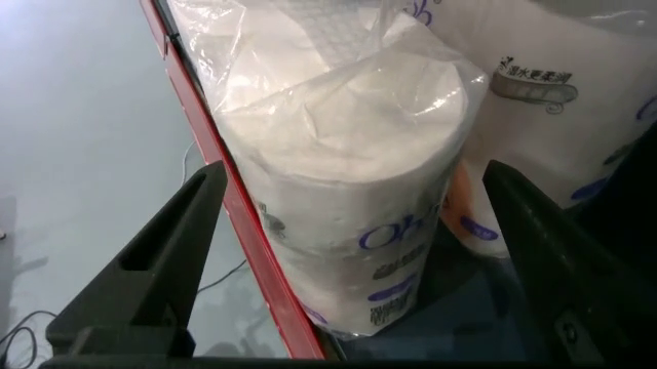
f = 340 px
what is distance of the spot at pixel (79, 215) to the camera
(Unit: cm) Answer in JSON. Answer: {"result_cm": 134.1}
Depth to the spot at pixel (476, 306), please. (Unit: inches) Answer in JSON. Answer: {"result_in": 7.8}
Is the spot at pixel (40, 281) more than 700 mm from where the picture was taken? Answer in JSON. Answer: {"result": true}
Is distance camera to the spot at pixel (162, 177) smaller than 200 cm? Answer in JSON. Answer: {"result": true}
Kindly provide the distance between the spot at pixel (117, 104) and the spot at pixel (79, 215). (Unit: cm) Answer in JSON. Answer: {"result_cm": 58.0}
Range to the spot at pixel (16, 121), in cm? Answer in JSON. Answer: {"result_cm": 155.0}
